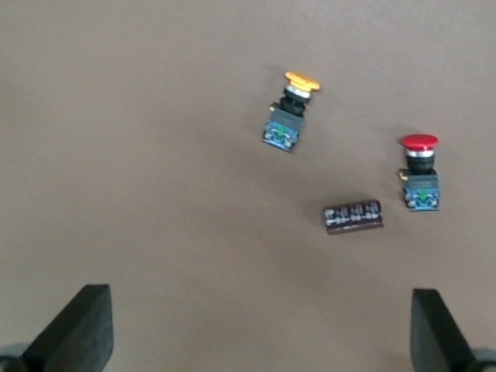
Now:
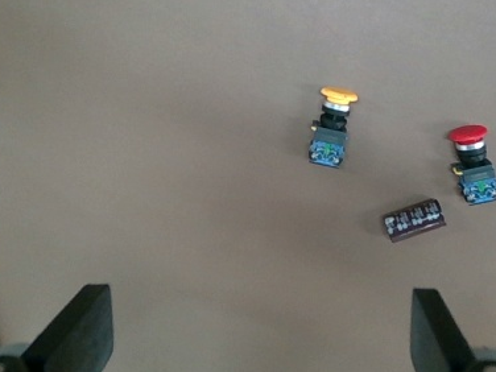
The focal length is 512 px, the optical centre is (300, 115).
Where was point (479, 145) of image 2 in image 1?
[428, 154]
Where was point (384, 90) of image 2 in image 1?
[347, 85]
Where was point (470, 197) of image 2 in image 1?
[410, 203]
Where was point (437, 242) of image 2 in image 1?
[371, 240]
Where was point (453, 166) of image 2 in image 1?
[400, 171]
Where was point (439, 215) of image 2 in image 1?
[378, 216]
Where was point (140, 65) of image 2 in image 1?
[115, 17]
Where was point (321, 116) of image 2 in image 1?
[281, 99]
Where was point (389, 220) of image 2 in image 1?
[329, 213]
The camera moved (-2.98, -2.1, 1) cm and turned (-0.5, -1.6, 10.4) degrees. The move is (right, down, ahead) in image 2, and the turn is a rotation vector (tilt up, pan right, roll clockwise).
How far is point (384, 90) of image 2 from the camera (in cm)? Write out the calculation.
Same point in image 1: (347, 85)
Lens distortion: small
Without the rotation = (347, 85) rotated by (0.5, 1.6, -10.4) degrees = (355, 71)
Shift in x = 355 - 384 = -29 px
Pixels from centre = 355 - 300 = 55 px
Depth = (focal length · move right - pixels from centre · move ahead) / shift = (512 · (-2.98) - 55 · 1) / (-29) = (-1525.76 - 55) / (-29) = -1580.76 / (-29) = 54.5 cm
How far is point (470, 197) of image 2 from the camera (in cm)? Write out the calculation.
Same point in image 1: (410, 203)
Lens distortion: small
Without the rotation = (410, 203) rotated by (0.5, 1.6, -10.4) degrees = (439, 176)
Shift in x = 439 - 470 = -31 px
Pixels from centre = 439 - 300 = 139 px
Depth = (focal length · move right - pixels from centre · move ahead) / shift = (512 · (-2.98) - 139 · 1) / (-31) = (-1525.76 - 139) / (-31) = -1664.76 / (-31) = 53.7 cm
